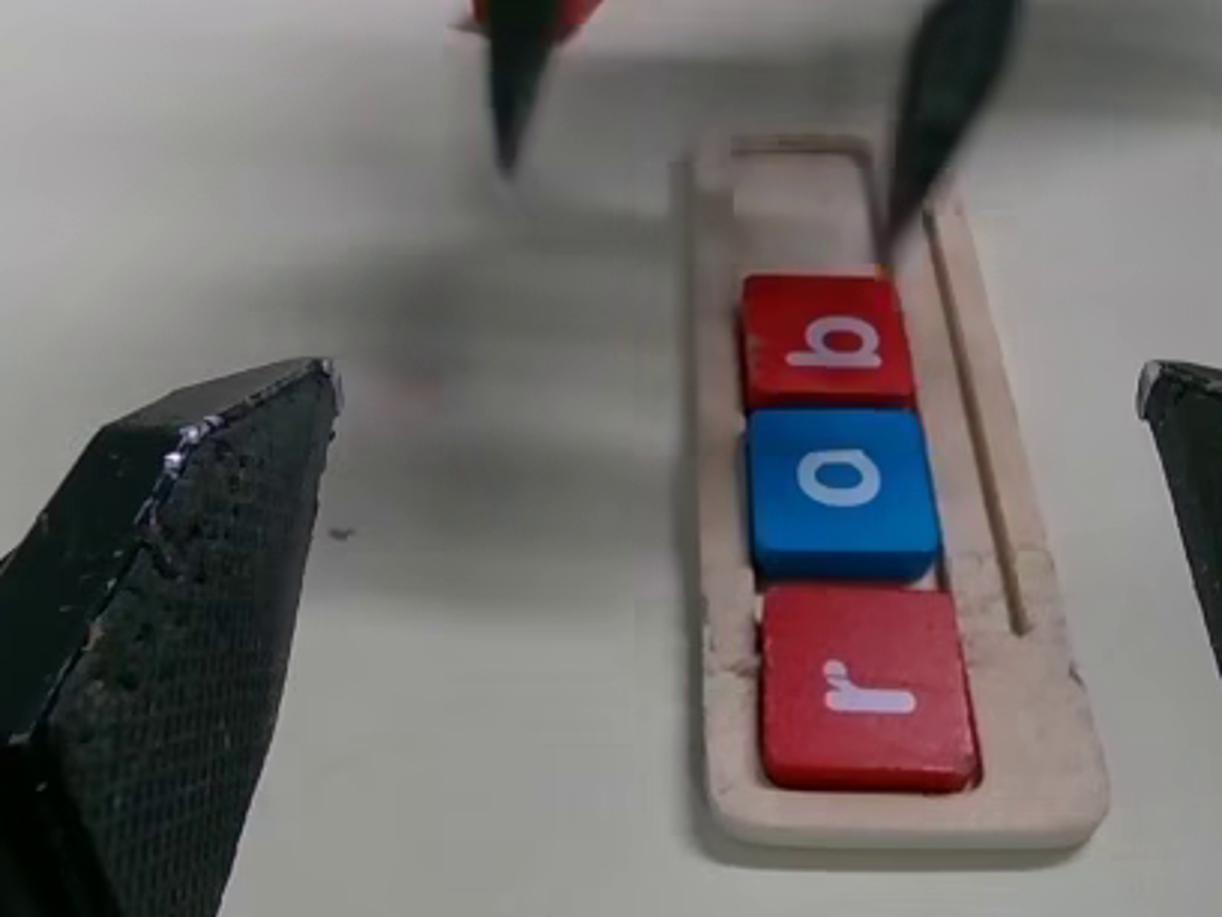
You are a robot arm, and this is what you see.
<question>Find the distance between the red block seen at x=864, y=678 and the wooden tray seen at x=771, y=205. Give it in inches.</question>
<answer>4.7</answer>
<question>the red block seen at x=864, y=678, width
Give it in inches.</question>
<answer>1.2</answer>
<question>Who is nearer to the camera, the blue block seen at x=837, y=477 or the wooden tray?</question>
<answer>blue block</answer>
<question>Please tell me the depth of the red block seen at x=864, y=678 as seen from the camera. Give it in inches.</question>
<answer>7.1</answer>
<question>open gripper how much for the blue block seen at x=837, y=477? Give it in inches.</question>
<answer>1.2</answer>
